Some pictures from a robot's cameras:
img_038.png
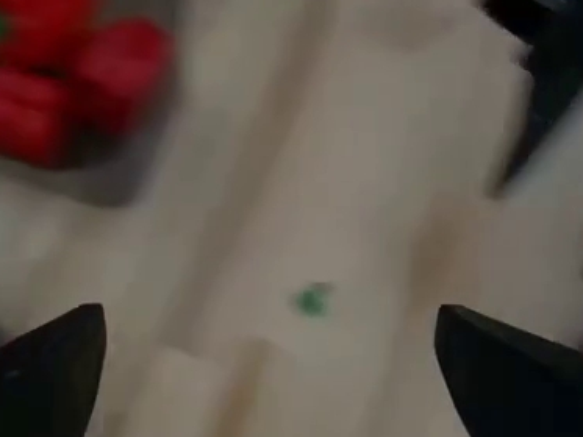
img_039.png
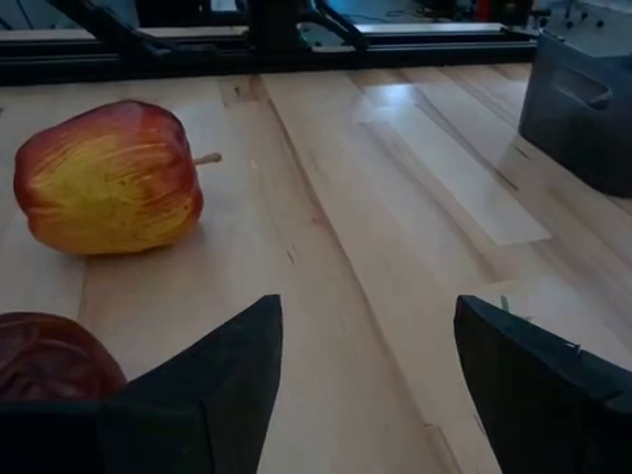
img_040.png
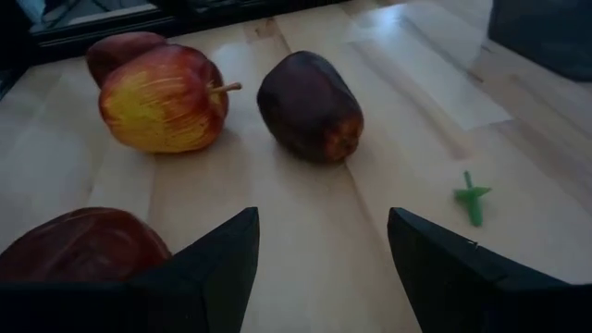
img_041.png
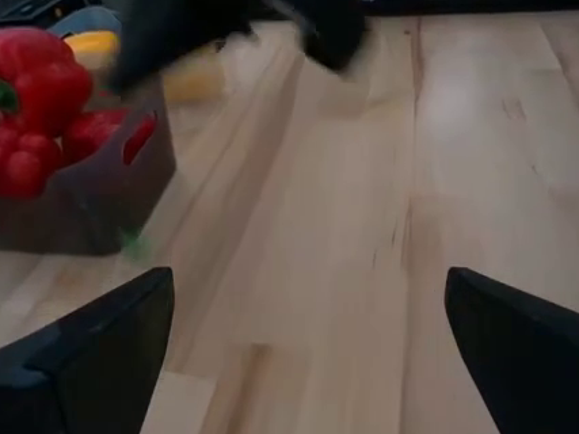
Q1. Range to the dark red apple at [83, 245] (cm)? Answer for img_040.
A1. 10.4cm

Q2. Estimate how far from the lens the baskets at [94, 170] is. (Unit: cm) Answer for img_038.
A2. 34.6cm

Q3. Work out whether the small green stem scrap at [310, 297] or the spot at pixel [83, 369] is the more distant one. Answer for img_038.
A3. the small green stem scrap at [310, 297]

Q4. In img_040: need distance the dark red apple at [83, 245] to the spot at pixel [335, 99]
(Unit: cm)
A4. 14.5cm

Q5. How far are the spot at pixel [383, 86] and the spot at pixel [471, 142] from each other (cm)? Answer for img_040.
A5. 9.3cm

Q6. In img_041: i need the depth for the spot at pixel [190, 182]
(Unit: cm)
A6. 36.8cm

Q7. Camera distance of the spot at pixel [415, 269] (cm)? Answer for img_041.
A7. 27.6cm

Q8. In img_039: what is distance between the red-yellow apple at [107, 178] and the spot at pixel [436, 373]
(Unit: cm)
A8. 17.1cm

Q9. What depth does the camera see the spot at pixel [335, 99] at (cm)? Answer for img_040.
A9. 18.6cm

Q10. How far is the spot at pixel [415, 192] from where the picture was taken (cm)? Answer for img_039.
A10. 29.4cm

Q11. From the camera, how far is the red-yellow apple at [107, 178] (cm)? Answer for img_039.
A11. 19.7cm

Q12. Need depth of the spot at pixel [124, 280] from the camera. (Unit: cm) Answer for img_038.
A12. 32.4cm

